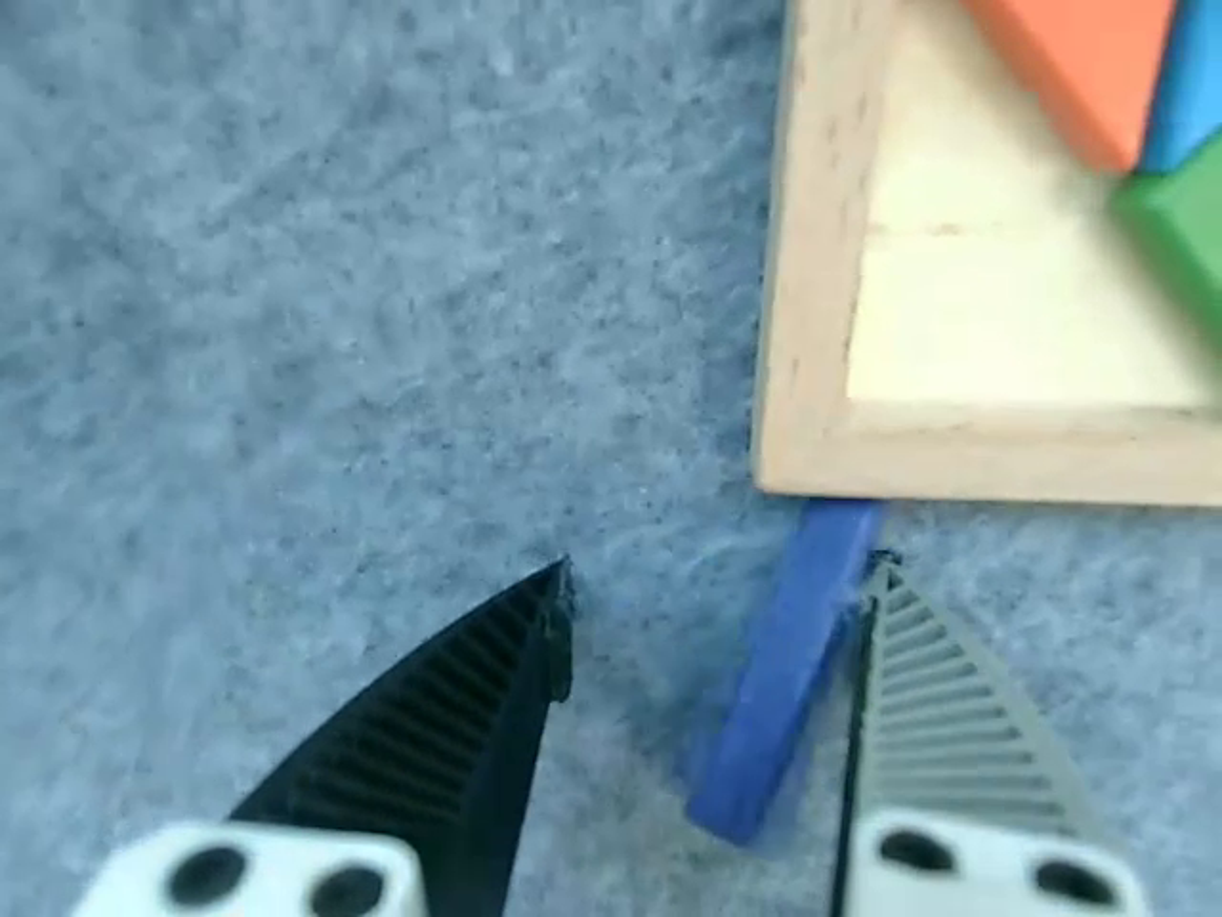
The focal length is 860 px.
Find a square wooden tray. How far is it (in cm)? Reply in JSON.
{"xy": [969, 342], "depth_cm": 10.4}
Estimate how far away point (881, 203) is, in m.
0.098
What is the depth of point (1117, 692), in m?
0.127
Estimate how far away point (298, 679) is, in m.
0.130
